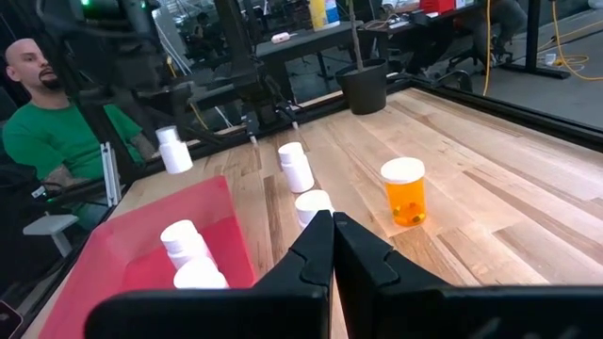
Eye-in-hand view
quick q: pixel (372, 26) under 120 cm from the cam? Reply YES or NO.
NO
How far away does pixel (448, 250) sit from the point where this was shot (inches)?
Approximately 11.6 in.
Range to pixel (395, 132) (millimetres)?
Maybe 568 mm.
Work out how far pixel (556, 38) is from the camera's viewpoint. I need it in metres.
Its depth is about 3.366 m.
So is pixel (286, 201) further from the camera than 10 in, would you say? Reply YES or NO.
YES
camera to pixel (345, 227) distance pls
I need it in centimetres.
9.0 cm or so.
